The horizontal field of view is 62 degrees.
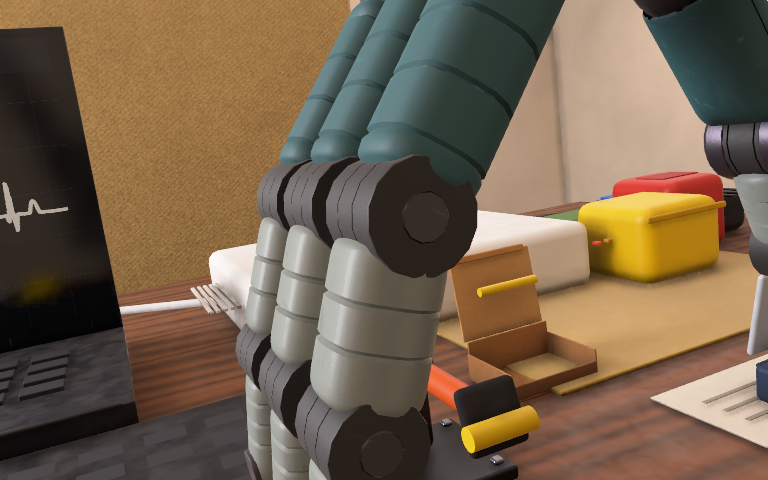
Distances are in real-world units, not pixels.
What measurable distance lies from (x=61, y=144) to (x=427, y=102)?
1110 millimetres

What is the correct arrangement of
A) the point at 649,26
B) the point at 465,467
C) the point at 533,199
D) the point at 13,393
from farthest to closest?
the point at 533,199 > the point at 13,393 > the point at 465,467 > the point at 649,26

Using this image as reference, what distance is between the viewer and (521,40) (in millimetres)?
146

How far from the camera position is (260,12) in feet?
7.835

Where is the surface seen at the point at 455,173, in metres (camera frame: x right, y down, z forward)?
(0.016, -0.015, 0.142)

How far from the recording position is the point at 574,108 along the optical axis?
3.111 m

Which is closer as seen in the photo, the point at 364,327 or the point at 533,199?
the point at 364,327

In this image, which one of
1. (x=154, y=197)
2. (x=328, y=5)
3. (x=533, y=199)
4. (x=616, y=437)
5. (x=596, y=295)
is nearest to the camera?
(x=616, y=437)

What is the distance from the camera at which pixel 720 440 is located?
636 millimetres

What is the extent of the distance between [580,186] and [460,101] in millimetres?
3190

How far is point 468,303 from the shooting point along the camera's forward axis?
0.864 meters

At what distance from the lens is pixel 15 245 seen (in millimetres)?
1076

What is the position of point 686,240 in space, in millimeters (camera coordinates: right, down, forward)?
(562, 1, 1182)

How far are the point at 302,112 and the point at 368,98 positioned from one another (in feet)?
0.161

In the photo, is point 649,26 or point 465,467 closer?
point 649,26

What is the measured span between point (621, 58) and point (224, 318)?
2.214 meters

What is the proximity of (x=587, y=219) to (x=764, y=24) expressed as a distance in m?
1.086

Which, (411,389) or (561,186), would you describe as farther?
(561,186)

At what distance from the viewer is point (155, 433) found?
752 mm

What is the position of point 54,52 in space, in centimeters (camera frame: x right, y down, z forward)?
(-55.4, -31.6, 107.1)

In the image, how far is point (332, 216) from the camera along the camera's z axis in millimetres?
157

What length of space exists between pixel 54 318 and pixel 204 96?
1396mm

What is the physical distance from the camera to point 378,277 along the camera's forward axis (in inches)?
5.52
